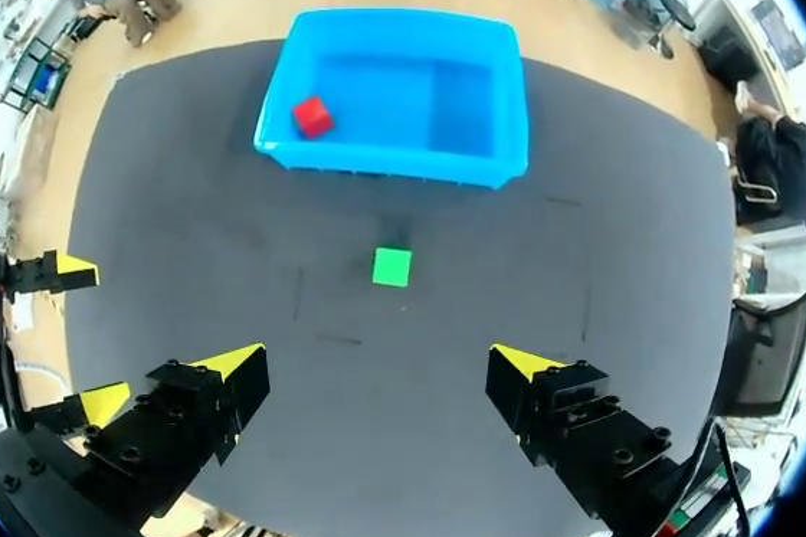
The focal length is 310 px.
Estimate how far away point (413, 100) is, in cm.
29.7
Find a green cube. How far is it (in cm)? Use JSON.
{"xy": [393, 262], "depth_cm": 25.7}
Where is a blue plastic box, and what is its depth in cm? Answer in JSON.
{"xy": [422, 89], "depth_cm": 29.7}
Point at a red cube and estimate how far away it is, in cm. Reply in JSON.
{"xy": [313, 117], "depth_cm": 26.9}
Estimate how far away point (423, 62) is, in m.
0.299
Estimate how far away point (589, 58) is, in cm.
103.3
